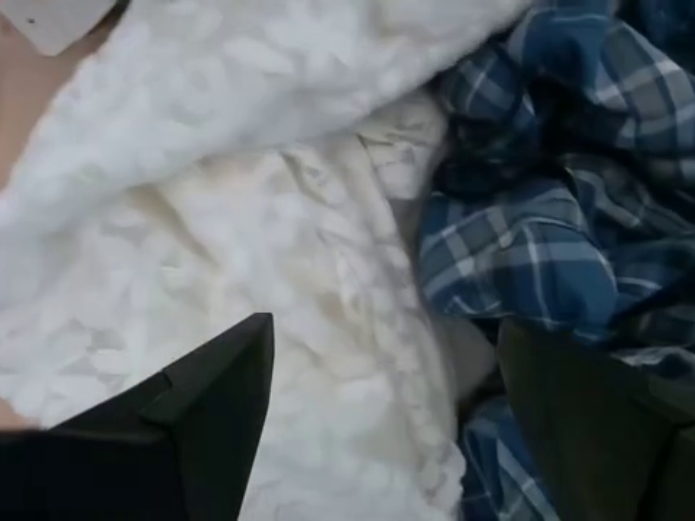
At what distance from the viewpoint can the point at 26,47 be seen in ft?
0.776

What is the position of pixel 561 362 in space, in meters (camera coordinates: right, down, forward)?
(0.037, 0.018, 0.081)

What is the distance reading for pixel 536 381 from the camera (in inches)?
3.50

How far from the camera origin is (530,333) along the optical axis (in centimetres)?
9.2

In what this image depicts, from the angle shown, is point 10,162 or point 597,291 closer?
point 597,291

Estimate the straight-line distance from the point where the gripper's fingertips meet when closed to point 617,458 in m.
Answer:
0.052

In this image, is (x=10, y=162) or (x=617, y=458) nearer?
(x=617, y=458)

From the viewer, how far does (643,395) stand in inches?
2.58

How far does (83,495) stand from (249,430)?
4.8cm

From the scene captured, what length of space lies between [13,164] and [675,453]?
0.269 meters

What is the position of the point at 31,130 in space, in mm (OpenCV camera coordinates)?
(-156, -64, 226)

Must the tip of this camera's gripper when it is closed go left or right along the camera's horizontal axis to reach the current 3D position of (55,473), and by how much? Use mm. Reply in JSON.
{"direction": "left", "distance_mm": 33}

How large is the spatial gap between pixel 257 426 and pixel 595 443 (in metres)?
0.060

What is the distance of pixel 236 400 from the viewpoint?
0.256ft

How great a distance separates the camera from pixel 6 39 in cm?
23.6

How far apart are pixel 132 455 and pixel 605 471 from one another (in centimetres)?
6.7

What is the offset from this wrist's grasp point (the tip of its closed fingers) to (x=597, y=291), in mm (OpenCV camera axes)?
(73, -8, 44)

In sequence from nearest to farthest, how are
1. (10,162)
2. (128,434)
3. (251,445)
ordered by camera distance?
1. (128,434)
2. (251,445)
3. (10,162)

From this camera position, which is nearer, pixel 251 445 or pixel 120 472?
pixel 120 472

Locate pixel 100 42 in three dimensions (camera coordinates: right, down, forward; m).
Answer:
(-0.126, -0.111, 0.234)

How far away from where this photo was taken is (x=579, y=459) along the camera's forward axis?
0.077 m

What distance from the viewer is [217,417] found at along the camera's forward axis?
2.75 inches

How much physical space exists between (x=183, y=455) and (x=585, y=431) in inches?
2.43

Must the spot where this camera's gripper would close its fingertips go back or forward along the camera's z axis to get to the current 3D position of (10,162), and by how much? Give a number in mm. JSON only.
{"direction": "forward", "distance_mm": 112}

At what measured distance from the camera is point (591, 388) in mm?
73

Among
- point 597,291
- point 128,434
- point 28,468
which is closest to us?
point 28,468
